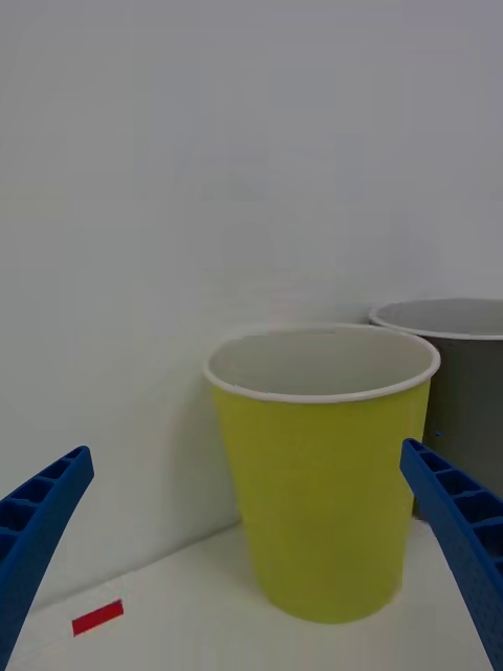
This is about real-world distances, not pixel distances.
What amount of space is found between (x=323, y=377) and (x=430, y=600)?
237mm

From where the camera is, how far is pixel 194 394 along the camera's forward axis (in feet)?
1.454

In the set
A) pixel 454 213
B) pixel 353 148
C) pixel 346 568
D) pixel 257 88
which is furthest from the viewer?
pixel 454 213

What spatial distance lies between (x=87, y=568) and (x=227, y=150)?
0.457 metres

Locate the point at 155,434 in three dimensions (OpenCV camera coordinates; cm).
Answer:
(-9.9, 10.2, 43.3)

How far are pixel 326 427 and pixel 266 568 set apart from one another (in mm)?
173

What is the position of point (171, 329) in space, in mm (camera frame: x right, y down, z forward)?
(-80, -8, 417)

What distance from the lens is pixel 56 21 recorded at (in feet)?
1.066

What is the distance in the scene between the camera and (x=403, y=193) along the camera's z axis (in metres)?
0.516

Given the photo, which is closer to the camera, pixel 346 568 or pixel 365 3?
pixel 346 568

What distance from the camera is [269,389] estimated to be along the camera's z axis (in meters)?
0.465

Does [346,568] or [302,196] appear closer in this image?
[346,568]

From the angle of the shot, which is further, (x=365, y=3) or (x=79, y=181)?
(x=365, y=3)

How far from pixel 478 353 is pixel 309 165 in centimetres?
26.2

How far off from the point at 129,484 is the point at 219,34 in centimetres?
45.4

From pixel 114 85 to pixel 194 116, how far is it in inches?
2.91

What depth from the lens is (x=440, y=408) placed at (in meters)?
0.420

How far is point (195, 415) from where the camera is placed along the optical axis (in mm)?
449

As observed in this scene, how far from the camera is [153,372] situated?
0.418 m

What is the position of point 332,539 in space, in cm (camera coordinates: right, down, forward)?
(6.8, 16.6, 33.7)

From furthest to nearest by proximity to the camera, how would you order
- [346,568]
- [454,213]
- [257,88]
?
1. [454,213]
2. [257,88]
3. [346,568]

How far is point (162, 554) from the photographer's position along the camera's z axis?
469mm

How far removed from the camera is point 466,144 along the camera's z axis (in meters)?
0.548
